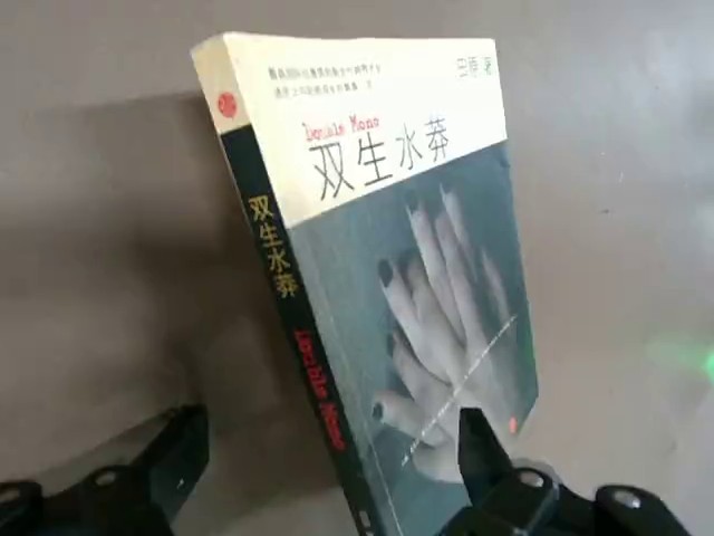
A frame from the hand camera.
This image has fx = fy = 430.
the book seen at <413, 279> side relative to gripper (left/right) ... right
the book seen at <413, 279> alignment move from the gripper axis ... 1.1 inches to the right, then 1.9 inches up
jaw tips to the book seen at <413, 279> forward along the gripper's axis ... 0.6 inches
